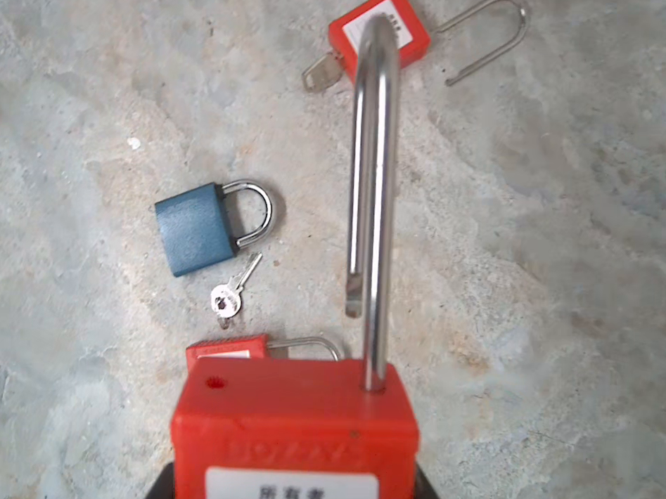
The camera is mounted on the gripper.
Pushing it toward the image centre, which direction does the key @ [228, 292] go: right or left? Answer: right
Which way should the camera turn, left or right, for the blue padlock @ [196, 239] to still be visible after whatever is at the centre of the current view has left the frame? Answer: left
